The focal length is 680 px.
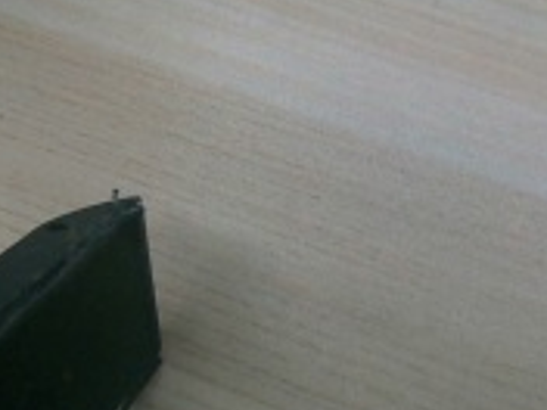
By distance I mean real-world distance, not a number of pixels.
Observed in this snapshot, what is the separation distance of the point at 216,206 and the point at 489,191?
4.4cm

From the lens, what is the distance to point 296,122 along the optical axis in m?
0.12

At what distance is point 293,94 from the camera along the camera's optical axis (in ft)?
0.39

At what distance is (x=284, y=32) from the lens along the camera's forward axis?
0.408 feet

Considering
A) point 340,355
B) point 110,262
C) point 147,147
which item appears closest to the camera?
point 110,262

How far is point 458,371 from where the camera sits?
0.09m

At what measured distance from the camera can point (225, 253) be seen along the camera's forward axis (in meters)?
0.11

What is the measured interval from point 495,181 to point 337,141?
1.07 inches

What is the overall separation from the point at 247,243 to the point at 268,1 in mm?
49

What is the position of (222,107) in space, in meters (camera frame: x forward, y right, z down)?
(0.120, -0.008, -0.017)

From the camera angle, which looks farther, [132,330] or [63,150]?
[63,150]

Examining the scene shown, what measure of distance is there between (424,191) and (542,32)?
0.04 m

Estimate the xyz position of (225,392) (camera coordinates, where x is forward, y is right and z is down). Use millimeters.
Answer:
(100, -6, 26)

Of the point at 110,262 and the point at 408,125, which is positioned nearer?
the point at 110,262

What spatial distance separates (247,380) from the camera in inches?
3.92

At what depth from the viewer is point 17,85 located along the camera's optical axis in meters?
0.13

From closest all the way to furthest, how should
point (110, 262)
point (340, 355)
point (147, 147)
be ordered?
point (110, 262)
point (340, 355)
point (147, 147)

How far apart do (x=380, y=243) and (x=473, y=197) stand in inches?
0.66

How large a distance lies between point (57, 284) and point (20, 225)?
5.3 centimetres

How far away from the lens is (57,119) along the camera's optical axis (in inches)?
4.94

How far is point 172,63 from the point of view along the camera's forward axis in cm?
12.6

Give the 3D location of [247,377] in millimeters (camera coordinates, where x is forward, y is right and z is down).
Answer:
(100, -3, 24)

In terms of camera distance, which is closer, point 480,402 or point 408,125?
point 480,402
